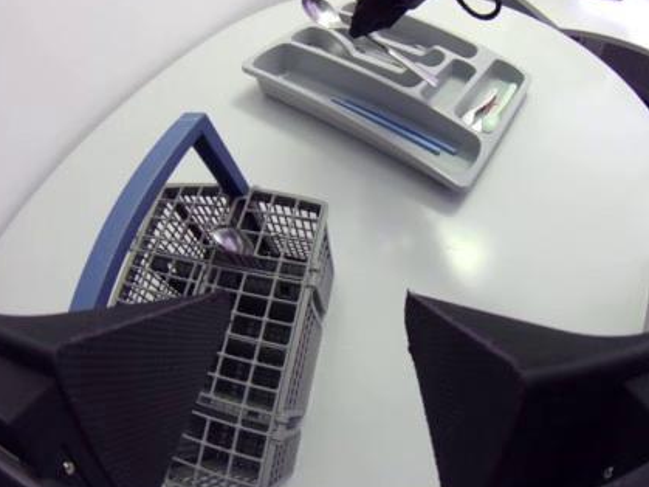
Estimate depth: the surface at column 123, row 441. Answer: 5.4 centimetres
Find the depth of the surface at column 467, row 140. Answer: 39.3 centimetres
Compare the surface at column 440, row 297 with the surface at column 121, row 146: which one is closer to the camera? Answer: the surface at column 440, row 297
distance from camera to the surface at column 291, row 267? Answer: 23.6 centimetres
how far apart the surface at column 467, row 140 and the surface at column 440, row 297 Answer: 19.9 centimetres
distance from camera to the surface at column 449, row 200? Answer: 38.2 centimetres
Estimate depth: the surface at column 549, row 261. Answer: 33.3 centimetres
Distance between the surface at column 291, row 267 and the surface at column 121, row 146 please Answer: 43.1 centimetres
